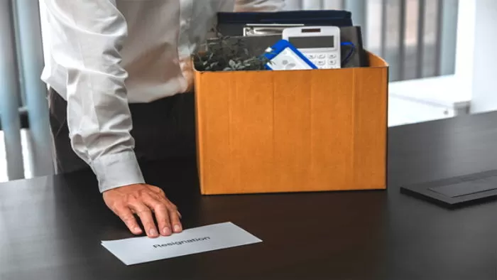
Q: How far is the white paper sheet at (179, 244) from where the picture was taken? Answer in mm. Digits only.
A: 1684
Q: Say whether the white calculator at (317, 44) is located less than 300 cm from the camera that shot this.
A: Yes.
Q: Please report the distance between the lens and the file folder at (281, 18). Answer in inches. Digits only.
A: 81.8
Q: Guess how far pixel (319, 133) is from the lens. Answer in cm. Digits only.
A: 191.2
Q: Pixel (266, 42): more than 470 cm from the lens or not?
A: No.
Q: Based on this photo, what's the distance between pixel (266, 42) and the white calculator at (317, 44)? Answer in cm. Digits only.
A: 10.1
